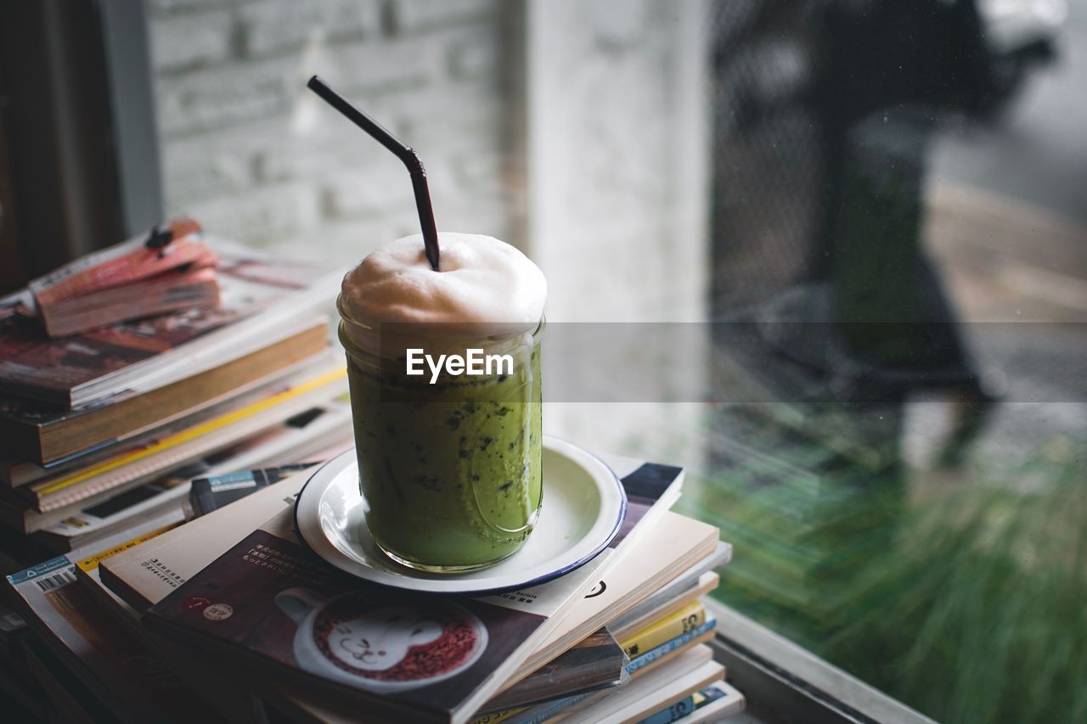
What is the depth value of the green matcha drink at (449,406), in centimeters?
59.0 cm
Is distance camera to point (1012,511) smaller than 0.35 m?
nope
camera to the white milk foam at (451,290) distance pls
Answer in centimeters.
57.8 cm
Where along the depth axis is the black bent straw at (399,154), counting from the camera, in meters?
0.620 m
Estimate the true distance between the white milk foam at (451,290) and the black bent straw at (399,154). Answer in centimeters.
7.6 cm
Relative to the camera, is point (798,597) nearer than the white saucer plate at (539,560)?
nope
